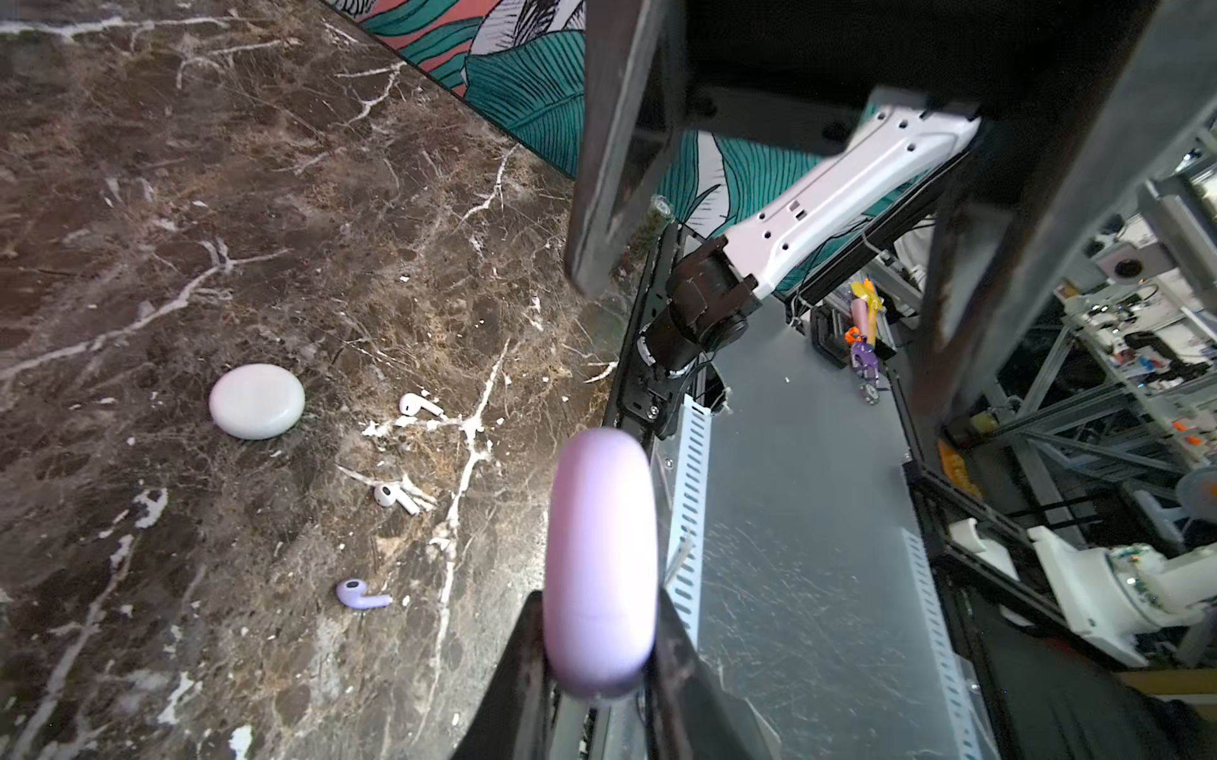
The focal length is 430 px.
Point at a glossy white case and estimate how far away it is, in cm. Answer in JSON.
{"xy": [258, 401], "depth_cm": 27.8}
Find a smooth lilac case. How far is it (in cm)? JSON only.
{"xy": [600, 560], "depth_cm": 7.4}
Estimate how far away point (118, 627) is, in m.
0.215
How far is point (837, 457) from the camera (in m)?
0.607
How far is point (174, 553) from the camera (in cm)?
23.8
